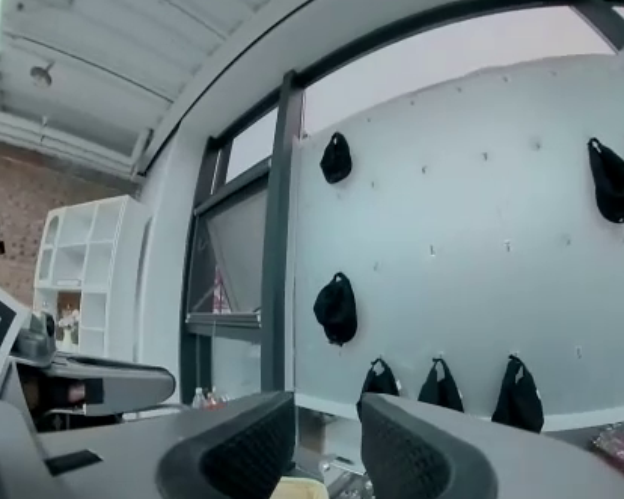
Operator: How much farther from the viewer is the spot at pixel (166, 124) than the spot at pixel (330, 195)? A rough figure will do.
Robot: 0.8 m
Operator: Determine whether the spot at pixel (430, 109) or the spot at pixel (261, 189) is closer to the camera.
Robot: the spot at pixel (430, 109)
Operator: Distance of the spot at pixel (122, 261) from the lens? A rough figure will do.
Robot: 1.3 m
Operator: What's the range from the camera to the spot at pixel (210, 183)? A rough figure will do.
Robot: 1.8 m
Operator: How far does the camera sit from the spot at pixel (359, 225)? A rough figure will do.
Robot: 0.8 m
